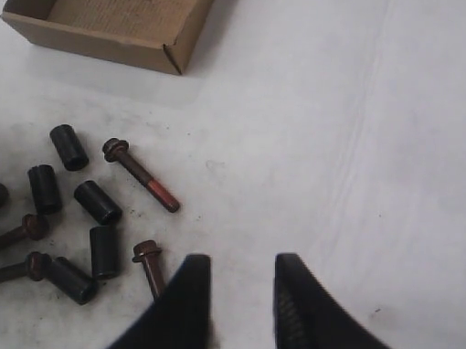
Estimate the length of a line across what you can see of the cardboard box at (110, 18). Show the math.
True span ≈ 16.5 cm
Endpoints: (2, 18), (205, 18)
Span in the image = 205 - 2 = 203 px
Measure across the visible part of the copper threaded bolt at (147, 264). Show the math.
True span ≈ 3.2 cm
Endpoints: (145, 241), (151, 289)
Span in the image = sqrt((151 - 145)^2 + (289 - 241)^2) = 48 px
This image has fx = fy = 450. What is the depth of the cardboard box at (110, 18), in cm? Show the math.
Depth = focal length * true span / span in the image = 450 * 16.5 / 203 = 36.6 cm
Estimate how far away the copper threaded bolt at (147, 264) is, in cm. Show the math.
Depth = focal length * true span / span in the image = 450 * 3.2 / 48 = 30.0 cm
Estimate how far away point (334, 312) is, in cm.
8.7
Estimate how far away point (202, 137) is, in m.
0.34
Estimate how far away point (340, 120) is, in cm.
32.6
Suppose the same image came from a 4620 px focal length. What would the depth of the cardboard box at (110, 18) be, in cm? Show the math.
Depth = focal length * true span / span in the image = 4620 * 16.5 / 203 = 375.5 cm
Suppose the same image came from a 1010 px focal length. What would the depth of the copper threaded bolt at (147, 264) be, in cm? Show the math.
Depth = focal length * true span / span in the image = 1010 * 3.2 / 48 = 67.3 cm
